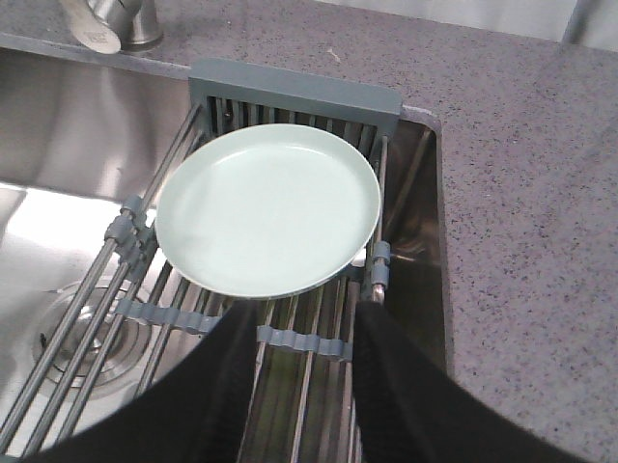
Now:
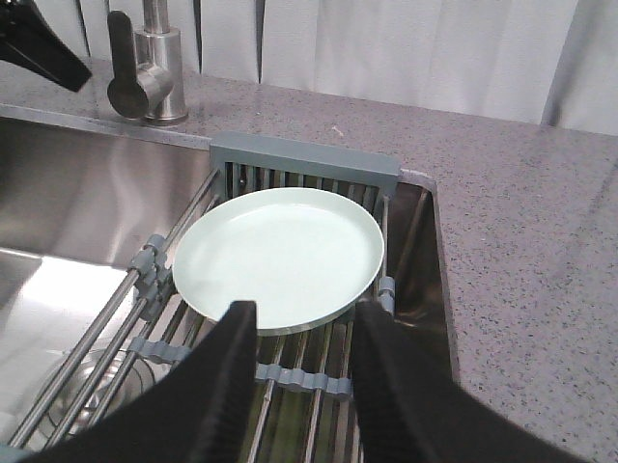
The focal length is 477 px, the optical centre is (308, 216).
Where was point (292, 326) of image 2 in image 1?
[284, 293]
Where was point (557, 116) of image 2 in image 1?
[582, 29]
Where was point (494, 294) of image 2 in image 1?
[494, 264]
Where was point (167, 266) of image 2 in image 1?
[149, 224]
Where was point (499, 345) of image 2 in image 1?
[494, 325]
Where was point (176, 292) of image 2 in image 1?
[161, 248]
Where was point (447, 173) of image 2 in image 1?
[454, 109]
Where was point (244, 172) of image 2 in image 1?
[230, 105]
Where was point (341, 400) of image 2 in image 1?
[333, 361]
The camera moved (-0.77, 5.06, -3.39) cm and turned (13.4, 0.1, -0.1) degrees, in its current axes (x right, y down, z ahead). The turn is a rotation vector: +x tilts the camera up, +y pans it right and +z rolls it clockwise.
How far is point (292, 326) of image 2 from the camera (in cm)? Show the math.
In image 1: (284, 293)
Lens distortion: small
Corrected for the turn = (284, 293) rotated by (-13.4, -0.1, 0.1) degrees = (281, 414)
Shift in y = 414 − 326 = 88 px
Pixels from centre = 414 − 216 = 198 px
Depth = (focal length × move down − pixels from centre × move ahead) / shift = (477 × 5.06 − 198 × (-3.39)) / 88 = (2413.62 − (-671.22)) / 88 = 3084.84 / 88 = 35.1 cm
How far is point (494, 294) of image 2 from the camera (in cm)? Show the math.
In image 1: (494, 264)
Lens distortion: small
Corrected for the turn = (494, 264) rotated by (-13.4, -0.1, 0.1) degrees = (503, 382)
Shift in y = 382 − 294 = 88 px
Pixels from centre = 382 − 216 = 166 px
Depth = (focal length × move down − pixels from centre × move ahead) / shift = (477 × 5.06 − 166 × (-3.39)) / 88 = (2413.62 − (-562.74)) / 88 = 2976.36 / 88 = 33.8 cm
